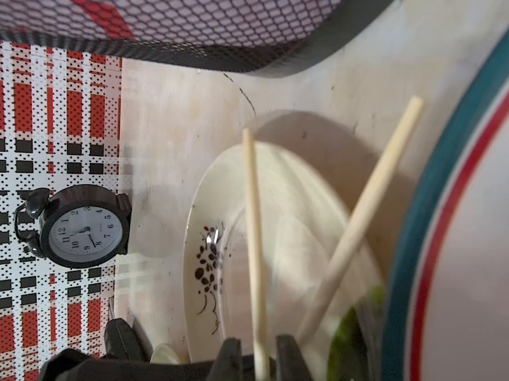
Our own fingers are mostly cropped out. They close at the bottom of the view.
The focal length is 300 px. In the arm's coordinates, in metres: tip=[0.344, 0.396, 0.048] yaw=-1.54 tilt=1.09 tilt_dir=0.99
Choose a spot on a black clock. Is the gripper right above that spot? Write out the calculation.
Black clock: at (81, 229)
Where the gripper would land: (330, 340)
Gap right in the picture ≈ -0.383 m
Gap up in the picture ≈ 0.022 m
Picture right, in the arm's axes = (cos(yaw), sin(yaw)) = (cos(-1.54), sin(-1.54)) = (0.031, -1.000)
Picture up, in the arm's axes = (-sin(yaw), cos(yaw)) = (1.000, 0.031)
Move = gap right × picture right + gap up × picture up = -0.383 × (0.031, -1.000) + 0.022 × (1.000, 0.031) = (0.010, 0.384) m
Goal = tip + move = (0.344, 0.396) + (0.010, 0.384) = (0.354, 0.780) m
Distance to move = √(0.010² + 0.384²) = 0.384 m
Lined up (within 0.02 m)? 0.384 ≥ 0.02, so no
